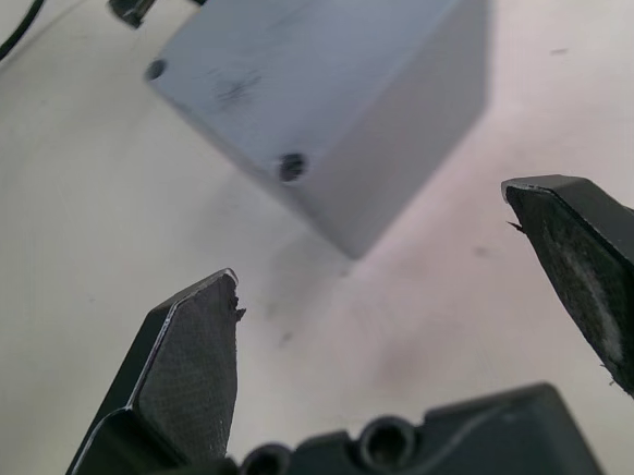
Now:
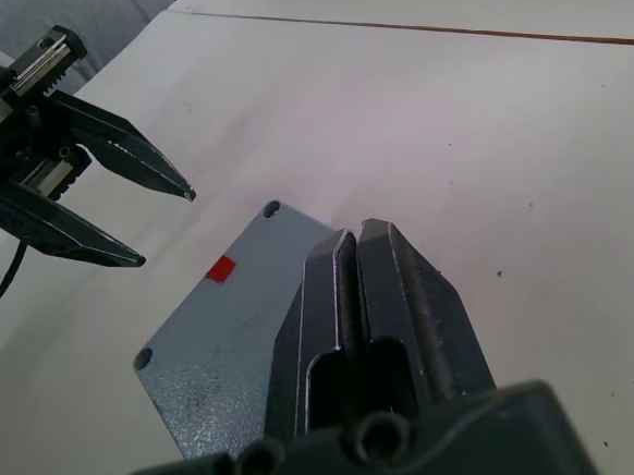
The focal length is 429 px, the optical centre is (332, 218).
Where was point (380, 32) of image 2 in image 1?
out of view
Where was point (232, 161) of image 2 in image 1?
out of view
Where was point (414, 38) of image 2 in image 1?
out of view
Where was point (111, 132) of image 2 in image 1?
out of view
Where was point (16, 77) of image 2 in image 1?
out of view
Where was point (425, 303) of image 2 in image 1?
on the gripper
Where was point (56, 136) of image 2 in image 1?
out of view
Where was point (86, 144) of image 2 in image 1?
out of view
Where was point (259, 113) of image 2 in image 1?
out of view
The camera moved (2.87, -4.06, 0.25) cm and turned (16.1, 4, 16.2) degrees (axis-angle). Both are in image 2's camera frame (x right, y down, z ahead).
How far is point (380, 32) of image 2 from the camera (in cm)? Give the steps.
In image 1: out of view, so can't triangulate
Estimated depth ≈ 26.9 cm
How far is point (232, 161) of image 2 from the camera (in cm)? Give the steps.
In image 1: out of view, so can't triangulate
Estimated depth ≈ 26.2 cm
